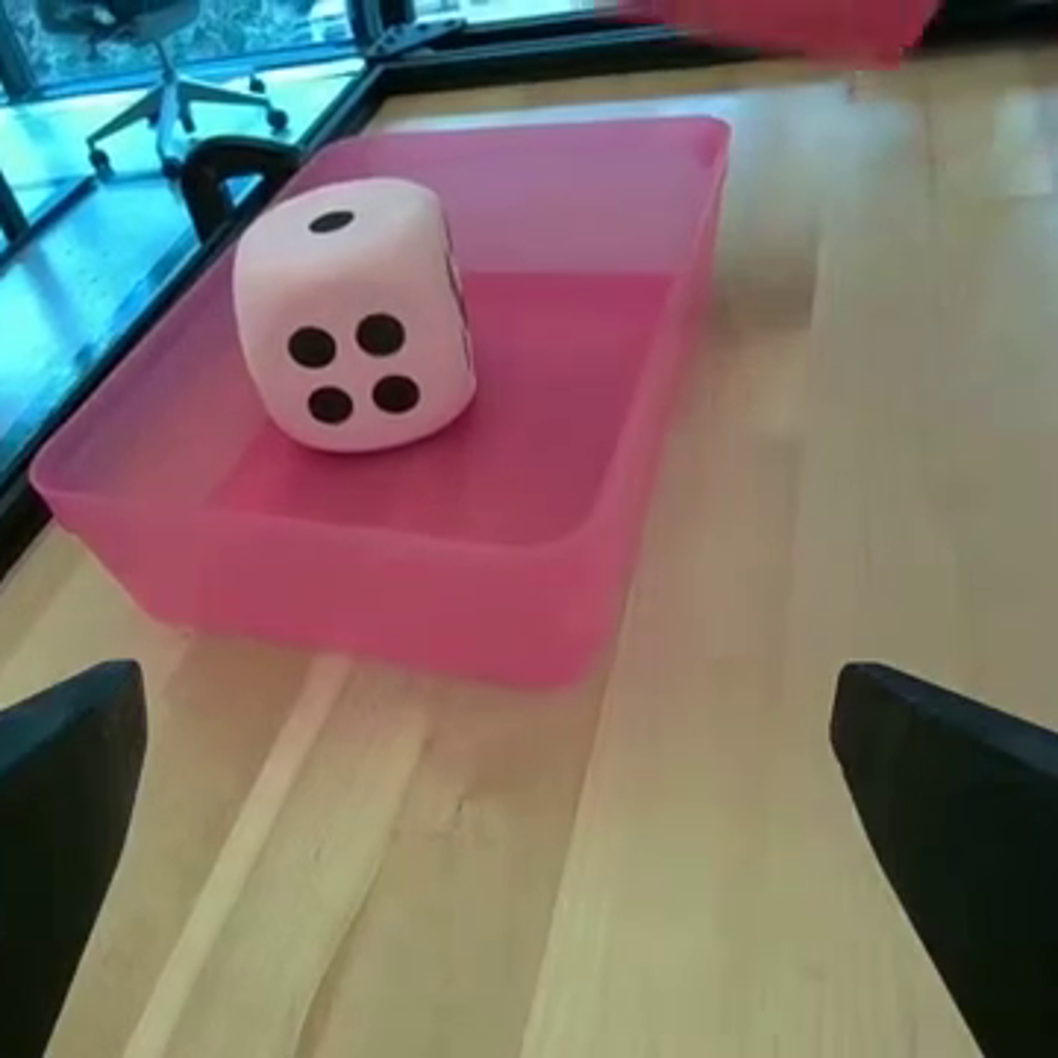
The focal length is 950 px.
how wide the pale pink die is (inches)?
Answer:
3.2 inches
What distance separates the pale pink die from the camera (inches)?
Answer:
12.9 inches
